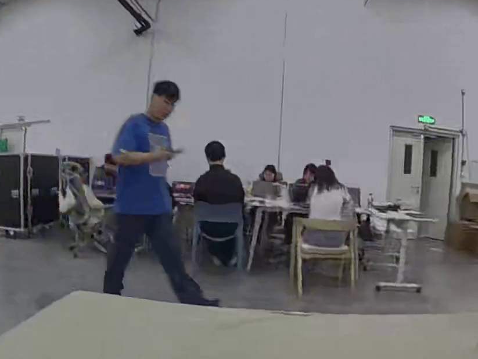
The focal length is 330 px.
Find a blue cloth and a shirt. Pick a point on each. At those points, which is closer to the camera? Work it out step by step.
Blue cloth: at (140, 188), depth ≈ 213.9 cm
Shirt: at (218, 188), depth ≈ 305.3 cm
Comparison: 213.9 < 305.3
Answer: blue cloth
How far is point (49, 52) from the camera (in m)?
5.671
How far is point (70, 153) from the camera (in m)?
5.965
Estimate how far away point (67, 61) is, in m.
5.710
